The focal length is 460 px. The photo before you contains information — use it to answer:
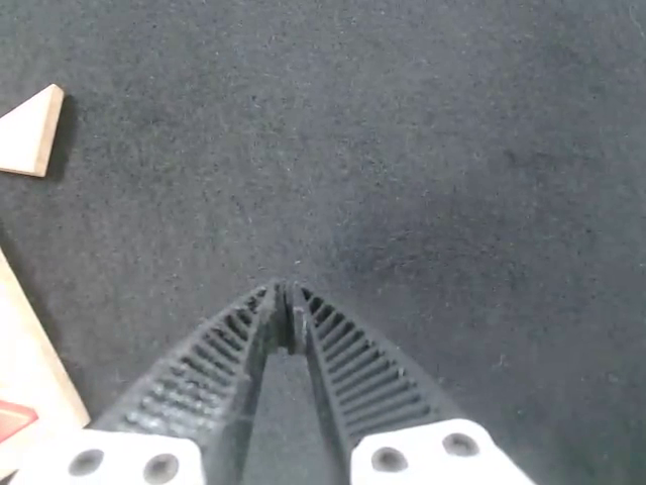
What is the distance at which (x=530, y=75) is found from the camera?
0.176 metres

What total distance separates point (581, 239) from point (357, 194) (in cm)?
8.2

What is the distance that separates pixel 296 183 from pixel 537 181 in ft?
0.293

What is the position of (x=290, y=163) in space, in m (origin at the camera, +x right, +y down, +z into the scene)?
(-0.010, -0.027, 0.175)

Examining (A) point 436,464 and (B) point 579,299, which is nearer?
(A) point 436,464

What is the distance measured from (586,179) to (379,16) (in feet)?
0.329

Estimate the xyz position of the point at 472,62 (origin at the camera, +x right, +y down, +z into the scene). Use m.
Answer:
(0.060, -0.067, 0.177)

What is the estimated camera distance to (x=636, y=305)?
0.532 ft

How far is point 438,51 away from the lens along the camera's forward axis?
179 millimetres

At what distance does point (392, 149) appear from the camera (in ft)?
0.570

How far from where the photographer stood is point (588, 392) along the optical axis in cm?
15.9

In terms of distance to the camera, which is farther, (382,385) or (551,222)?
(551,222)

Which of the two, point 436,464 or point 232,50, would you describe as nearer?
point 436,464

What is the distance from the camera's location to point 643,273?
0.164 meters

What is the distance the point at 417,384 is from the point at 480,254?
0.089 meters

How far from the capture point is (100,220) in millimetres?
175

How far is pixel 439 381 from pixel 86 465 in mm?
120

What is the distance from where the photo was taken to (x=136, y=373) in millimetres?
166

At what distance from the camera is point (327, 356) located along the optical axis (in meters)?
0.100

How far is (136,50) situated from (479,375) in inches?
7.10

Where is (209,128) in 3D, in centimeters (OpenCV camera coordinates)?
(-4.2, -4.1, 17.9)
